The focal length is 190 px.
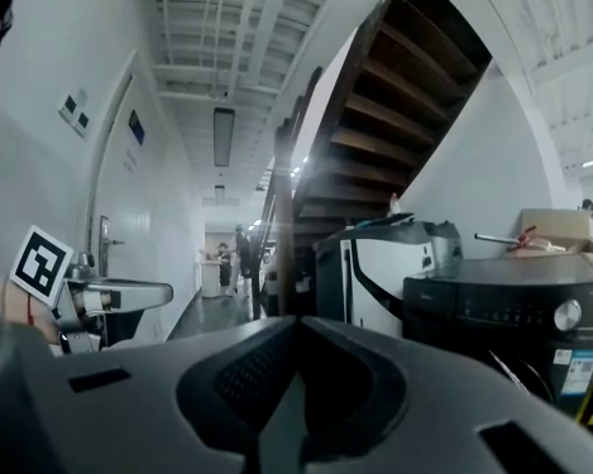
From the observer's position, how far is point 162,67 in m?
0.963

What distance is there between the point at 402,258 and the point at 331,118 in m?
1.064

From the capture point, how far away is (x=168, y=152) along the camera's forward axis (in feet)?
5.860

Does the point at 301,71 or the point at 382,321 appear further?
the point at 301,71

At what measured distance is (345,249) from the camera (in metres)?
1.053

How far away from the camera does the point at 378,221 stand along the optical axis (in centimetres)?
103.5

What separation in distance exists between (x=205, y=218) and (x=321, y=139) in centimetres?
367.1

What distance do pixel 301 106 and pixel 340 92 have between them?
512mm

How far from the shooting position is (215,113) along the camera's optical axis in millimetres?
1537

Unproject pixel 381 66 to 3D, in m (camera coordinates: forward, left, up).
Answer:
(0.997, -0.608, 1.222)

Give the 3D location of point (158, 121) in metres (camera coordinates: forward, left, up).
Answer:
(1.320, 1.246, 1.006)

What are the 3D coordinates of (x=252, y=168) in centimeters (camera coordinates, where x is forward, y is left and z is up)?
(344.5, 85.1, 129.5)

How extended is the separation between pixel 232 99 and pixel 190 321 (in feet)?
9.187

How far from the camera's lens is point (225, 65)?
1182mm

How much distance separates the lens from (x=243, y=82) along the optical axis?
4.206 ft

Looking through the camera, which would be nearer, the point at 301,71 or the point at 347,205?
the point at 301,71

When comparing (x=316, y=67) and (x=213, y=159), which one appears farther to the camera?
(x=213, y=159)

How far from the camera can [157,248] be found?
5.287 ft

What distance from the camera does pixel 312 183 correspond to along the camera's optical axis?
1727mm

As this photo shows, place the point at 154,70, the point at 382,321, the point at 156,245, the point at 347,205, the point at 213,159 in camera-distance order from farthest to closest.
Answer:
the point at 213,159 > the point at 347,205 > the point at 156,245 > the point at 154,70 > the point at 382,321

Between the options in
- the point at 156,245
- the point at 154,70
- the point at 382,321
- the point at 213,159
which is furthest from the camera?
the point at 213,159

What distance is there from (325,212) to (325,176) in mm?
434

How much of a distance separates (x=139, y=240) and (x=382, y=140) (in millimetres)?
2208
